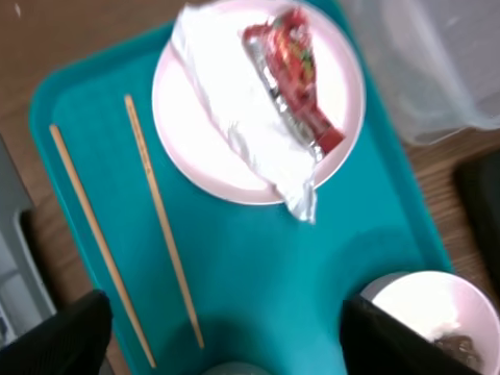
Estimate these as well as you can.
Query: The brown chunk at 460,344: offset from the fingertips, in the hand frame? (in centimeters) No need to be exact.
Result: Right by 20 cm, down by 18 cm, forward by 13 cm
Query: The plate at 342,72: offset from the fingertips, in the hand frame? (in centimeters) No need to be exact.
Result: Right by 10 cm, up by 3 cm, forward by 25 cm
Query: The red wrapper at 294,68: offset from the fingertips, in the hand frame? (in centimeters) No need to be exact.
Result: Right by 6 cm, up by 4 cm, forward by 25 cm
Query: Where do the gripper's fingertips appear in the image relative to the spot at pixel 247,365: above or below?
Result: Above
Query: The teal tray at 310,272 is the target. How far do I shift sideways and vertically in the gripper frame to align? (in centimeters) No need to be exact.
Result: Right by 8 cm, down by 14 cm
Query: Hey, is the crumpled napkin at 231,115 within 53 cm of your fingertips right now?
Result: Yes
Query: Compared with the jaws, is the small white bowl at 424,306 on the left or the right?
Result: Right
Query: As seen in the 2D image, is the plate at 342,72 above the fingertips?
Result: Yes
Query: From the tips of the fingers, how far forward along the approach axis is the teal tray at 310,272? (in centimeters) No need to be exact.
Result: 18 cm
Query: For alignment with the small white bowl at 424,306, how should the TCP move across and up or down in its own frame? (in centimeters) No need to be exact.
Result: Right by 17 cm, down by 15 cm
